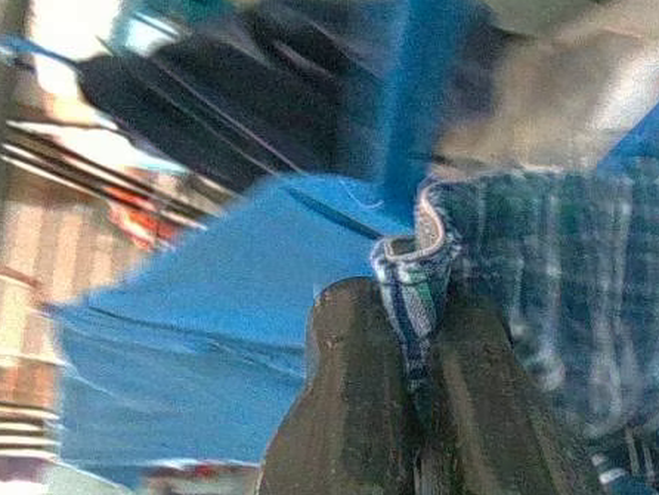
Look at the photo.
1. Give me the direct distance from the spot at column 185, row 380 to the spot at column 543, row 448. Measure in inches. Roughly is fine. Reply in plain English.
The spot at column 185, row 380 and the spot at column 543, row 448 are 22 inches apart.
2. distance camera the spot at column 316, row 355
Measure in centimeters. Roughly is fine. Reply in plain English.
From the viewpoint of this photo, the spot at column 316, row 355 is 7 centimeters away.
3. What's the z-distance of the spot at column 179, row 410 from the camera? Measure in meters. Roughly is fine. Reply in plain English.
In this image, the depth of the spot at column 179, row 410 is roughly 0.59 meters.
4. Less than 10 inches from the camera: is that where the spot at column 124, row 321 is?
No
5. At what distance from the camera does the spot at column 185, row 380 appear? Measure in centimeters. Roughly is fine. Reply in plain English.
From the lens, the spot at column 185, row 380 is about 57 centimeters away.
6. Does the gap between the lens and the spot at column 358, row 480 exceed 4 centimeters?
Yes
